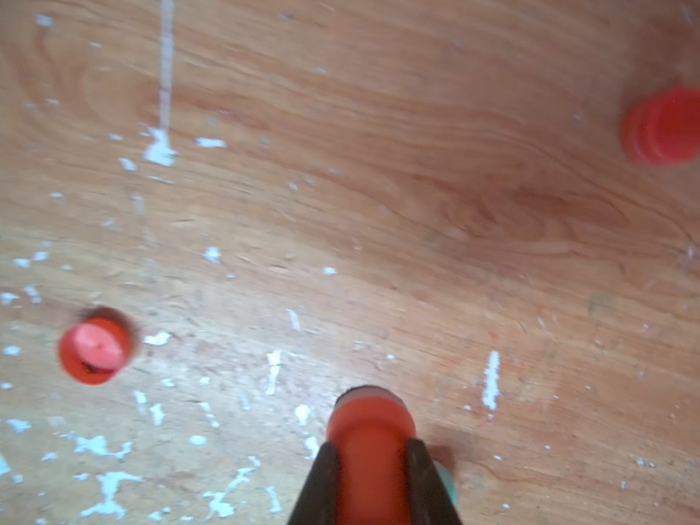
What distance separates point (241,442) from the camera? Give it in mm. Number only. 172
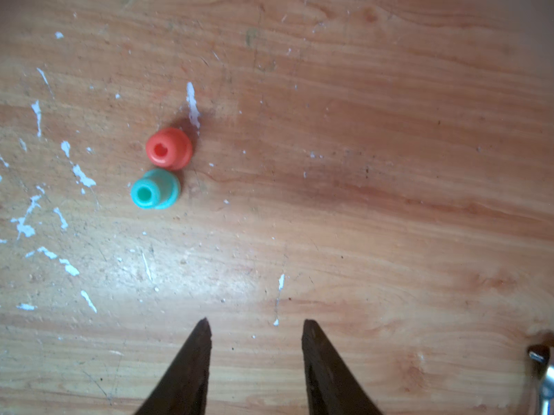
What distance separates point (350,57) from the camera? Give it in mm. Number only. 167
